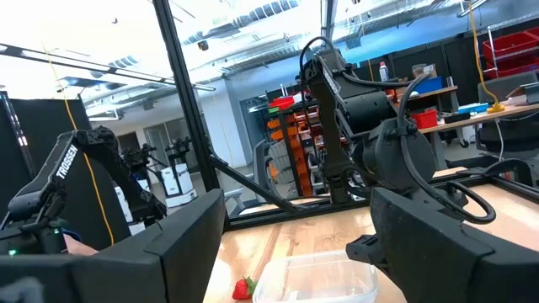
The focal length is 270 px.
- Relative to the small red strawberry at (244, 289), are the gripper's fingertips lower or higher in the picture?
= higher
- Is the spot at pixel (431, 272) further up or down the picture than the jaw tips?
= down
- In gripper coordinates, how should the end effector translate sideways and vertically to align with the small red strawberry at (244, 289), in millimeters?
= left 55, down 329
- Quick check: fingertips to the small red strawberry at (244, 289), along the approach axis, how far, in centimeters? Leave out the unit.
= 25.8
